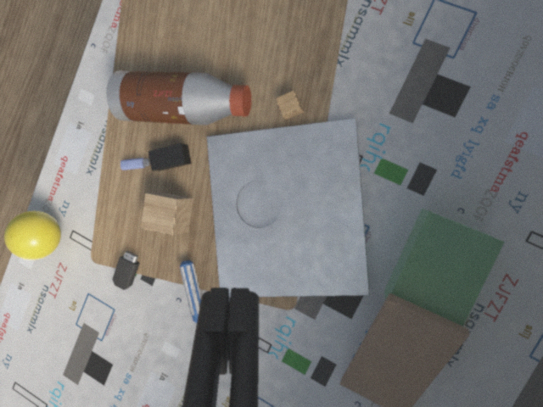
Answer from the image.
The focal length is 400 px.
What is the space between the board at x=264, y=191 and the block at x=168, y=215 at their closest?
2.5 cm
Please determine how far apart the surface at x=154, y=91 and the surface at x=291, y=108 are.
13.5 cm
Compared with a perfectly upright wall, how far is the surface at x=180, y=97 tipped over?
82 deg
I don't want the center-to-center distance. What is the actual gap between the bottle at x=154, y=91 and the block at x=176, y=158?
2.0 cm
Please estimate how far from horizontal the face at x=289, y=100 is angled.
0 deg
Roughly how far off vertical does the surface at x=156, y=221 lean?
90 deg
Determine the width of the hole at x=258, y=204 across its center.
5.0 cm
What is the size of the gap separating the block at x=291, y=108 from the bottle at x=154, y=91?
2.7 cm
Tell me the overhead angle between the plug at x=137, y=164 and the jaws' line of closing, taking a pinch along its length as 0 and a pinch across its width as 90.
6 deg
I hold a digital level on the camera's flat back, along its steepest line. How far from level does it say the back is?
15 deg
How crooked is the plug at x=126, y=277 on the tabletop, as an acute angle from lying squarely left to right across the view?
69 deg
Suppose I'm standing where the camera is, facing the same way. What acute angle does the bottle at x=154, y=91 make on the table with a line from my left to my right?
5 deg
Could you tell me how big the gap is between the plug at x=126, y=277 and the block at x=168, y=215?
4.4 cm
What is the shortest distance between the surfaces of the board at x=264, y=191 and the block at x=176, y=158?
2.4 cm
